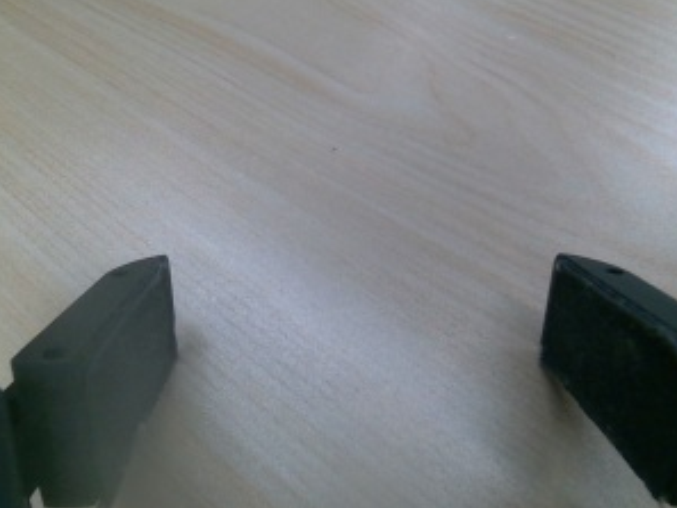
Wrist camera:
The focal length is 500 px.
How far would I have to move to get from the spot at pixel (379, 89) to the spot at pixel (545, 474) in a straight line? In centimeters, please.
10.5
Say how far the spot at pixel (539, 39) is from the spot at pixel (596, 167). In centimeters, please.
5.0
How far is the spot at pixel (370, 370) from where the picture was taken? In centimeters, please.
10.3
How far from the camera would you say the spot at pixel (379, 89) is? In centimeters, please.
14.3
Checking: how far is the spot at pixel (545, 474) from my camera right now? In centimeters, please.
9.4
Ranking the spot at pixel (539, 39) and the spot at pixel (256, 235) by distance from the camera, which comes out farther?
spot at pixel (539, 39)
